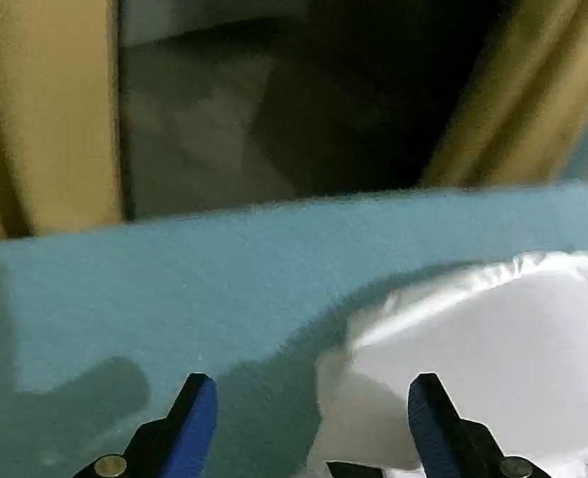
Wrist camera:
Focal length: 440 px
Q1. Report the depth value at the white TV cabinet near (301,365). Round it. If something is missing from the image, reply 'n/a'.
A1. n/a

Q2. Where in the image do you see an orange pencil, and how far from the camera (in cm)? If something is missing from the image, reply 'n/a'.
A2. n/a

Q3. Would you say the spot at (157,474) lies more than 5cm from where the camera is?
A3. yes

